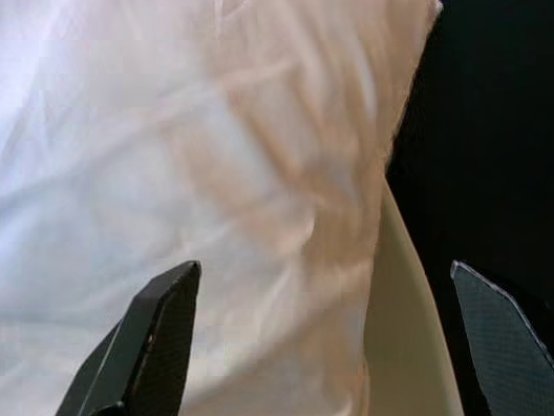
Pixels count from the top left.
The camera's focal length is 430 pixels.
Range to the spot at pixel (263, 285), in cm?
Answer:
17.5 centimeters
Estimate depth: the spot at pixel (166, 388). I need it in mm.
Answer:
83 millimeters
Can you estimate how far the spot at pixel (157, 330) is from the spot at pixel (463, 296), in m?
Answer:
0.073 meters
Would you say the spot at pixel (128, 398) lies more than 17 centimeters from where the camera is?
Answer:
no
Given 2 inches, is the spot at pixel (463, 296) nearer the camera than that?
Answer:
no
